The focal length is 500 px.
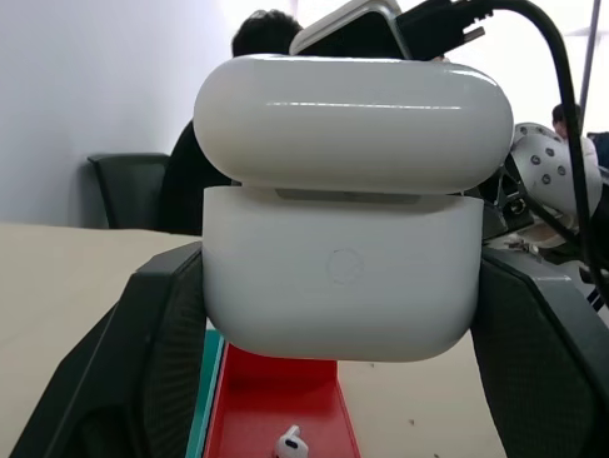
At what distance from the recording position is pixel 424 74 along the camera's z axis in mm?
79

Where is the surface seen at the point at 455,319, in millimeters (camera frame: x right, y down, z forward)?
(26, 16, 85)

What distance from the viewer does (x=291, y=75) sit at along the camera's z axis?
0.259ft

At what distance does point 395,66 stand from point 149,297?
53 millimetres

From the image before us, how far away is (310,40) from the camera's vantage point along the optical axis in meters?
0.20

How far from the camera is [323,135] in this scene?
7.8 centimetres

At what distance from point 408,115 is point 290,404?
1.051ft

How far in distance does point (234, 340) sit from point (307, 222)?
27mm

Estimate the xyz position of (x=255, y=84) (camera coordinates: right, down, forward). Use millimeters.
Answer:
(-8, -23, 79)

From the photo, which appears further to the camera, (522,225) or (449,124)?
(522,225)

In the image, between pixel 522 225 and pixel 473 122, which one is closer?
pixel 473 122

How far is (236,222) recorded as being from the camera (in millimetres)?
87

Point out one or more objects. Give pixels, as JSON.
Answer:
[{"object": "red tray", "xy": [280, 402]}]

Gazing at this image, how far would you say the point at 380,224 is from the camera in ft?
0.28

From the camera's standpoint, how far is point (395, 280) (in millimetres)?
84

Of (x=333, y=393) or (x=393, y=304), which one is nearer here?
(x=393, y=304)

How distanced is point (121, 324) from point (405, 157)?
4.9 centimetres

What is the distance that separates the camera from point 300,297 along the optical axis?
0.09 m
